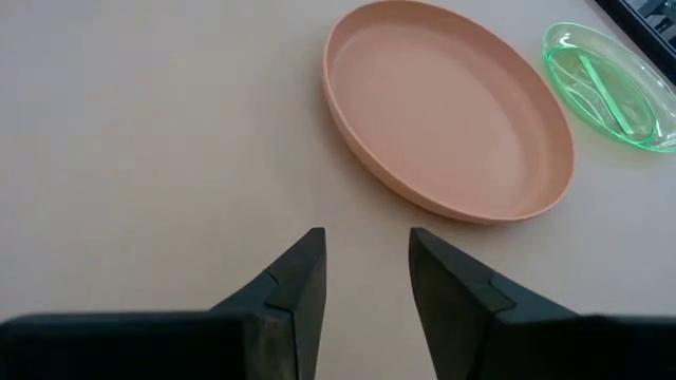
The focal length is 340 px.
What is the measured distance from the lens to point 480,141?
242 millimetres

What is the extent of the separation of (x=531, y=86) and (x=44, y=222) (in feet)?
1.06

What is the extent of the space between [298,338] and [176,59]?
0.19 meters

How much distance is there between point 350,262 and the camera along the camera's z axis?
0.565ft

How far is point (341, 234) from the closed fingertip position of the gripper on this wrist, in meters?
0.07

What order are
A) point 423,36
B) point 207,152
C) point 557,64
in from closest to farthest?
point 207,152 < point 423,36 < point 557,64

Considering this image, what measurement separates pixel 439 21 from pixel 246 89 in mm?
173

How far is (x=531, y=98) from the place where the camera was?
0.28 metres

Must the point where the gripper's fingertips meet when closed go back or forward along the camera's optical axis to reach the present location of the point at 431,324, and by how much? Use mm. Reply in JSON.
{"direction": "back", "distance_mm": 20}

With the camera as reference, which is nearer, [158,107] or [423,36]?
[158,107]

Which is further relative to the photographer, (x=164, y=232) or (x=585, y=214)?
(x=585, y=214)

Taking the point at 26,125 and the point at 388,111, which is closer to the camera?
the point at 26,125

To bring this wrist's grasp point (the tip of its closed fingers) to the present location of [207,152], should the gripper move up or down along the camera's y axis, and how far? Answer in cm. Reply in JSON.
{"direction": "up", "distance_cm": 3.8}

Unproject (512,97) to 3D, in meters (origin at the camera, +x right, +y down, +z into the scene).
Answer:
(0.142, -0.076, 0.279)

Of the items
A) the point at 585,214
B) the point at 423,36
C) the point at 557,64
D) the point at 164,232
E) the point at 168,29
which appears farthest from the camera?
the point at 557,64

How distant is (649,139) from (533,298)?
355 mm

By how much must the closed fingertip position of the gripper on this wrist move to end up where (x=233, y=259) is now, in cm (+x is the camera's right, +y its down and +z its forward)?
(-5.8, 1.2, 4.7)

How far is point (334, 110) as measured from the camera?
0.19 metres

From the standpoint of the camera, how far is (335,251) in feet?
0.56

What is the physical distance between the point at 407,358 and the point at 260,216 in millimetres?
96

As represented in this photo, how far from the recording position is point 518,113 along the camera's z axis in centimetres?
27.1

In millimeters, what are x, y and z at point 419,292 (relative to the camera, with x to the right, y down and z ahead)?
(23, 29, 97)

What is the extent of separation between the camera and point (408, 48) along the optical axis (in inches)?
10.54

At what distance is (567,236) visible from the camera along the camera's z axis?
225 millimetres

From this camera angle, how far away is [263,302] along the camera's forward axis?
0.202ft

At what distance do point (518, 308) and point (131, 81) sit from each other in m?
0.20

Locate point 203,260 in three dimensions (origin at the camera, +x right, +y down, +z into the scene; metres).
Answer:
(-0.060, 0.031, 0.152)
